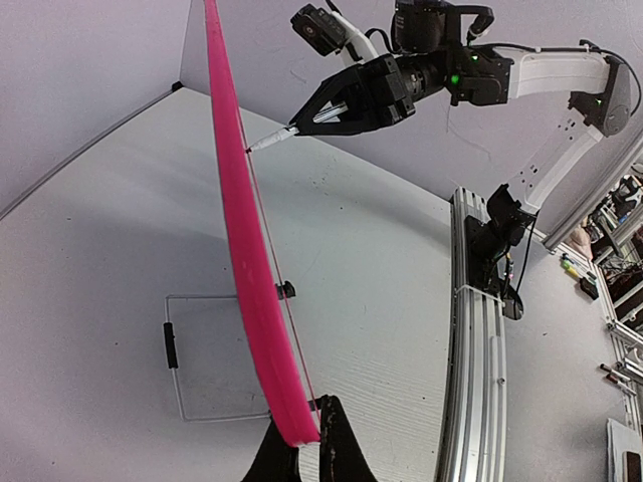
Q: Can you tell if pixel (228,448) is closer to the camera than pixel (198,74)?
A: Yes
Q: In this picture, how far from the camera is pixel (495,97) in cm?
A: 33.6 cm
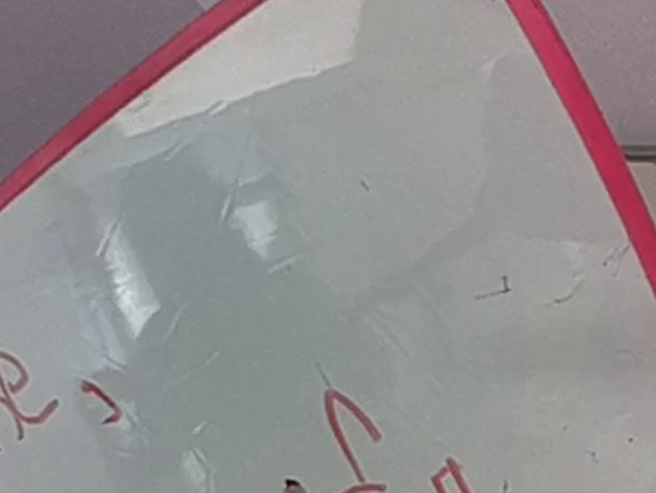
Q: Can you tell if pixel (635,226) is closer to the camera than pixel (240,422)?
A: Yes
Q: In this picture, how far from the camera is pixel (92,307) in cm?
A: 20.9 cm
